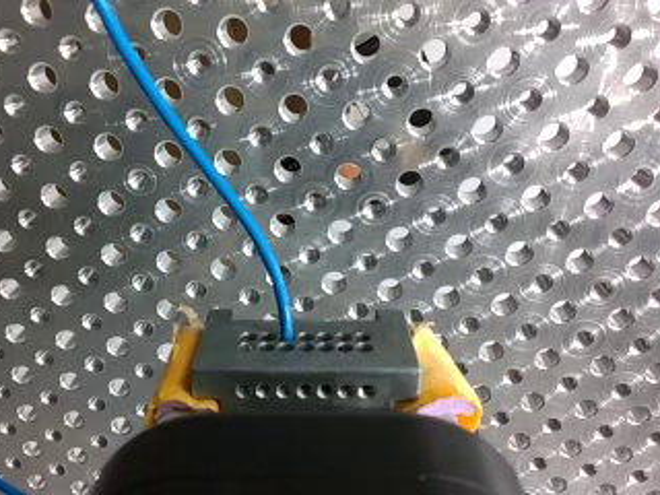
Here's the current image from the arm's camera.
Input: As seen in the photo, which lies farther from the camera: the point at x=333, y=388 or the point at x=207, y=232?
Output: the point at x=207, y=232
Input: how far the point at x=295, y=432 from the point at x=71, y=229
Output: 16.6cm
Input: Of the point at x=359, y=159 and the point at x=295, y=432, which is a longer way from the camera?
Output: the point at x=359, y=159
Input: Camera distance of the point at x=71, y=229?
Output: 21.8cm
